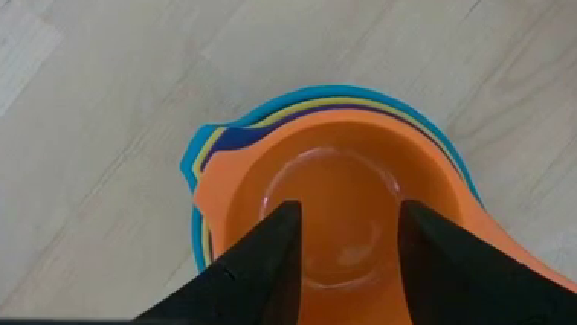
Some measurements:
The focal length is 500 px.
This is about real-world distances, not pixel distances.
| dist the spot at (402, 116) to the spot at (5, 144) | 15.9cm |
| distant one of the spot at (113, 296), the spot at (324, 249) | the spot at (113, 296) |
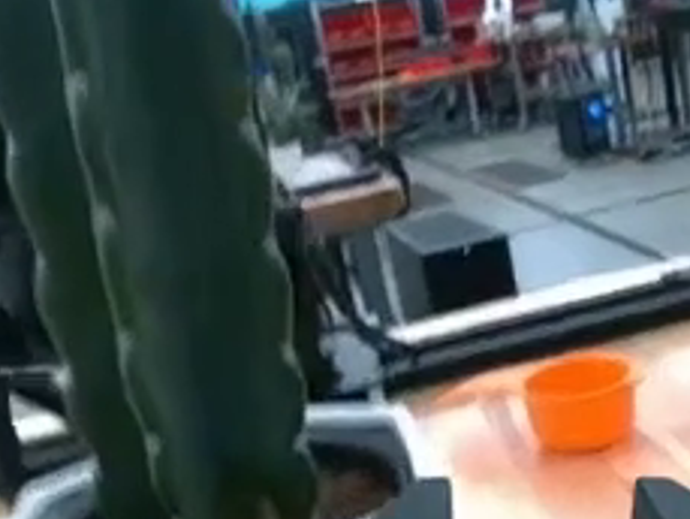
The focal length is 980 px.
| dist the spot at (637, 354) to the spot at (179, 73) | 55.5cm |
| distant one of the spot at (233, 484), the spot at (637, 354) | the spot at (637, 354) |
